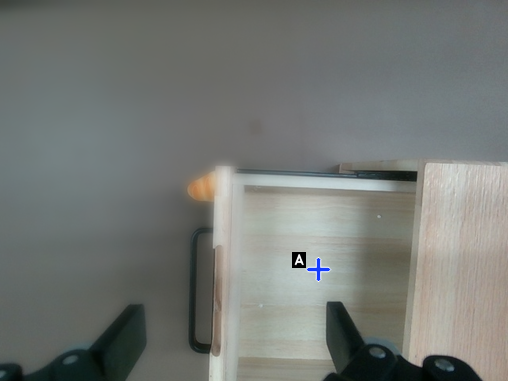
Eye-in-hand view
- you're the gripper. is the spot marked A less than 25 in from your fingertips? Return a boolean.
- true
